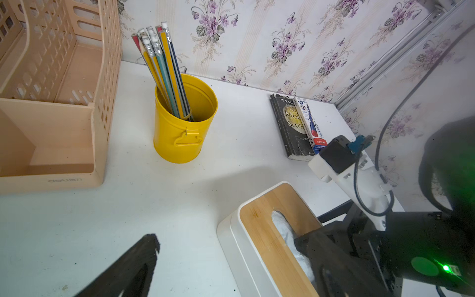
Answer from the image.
With 30cm more along my pointing direction, would I still be short of the yellow cup near x=178, y=138? Yes or no? -> no
left/right distance from the fingertips to the yellow cup near x=178, y=138
In centimetres, please. -> Centering the tool tip on the yellow cup near x=178, y=138 calls for a sideways translation of 8.0cm left.
Gripper needs to go left or right to reach the dark book near x=297, y=145? -> With the gripper as reference, the dark book near x=297, y=145 sits to the right.
What's the remaining forward stroke to the dark book near x=297, y=145? In centimetres, please. -> The gripper's remaining advance to be level with the dark book near x=297, y=145 is 34.0cm.
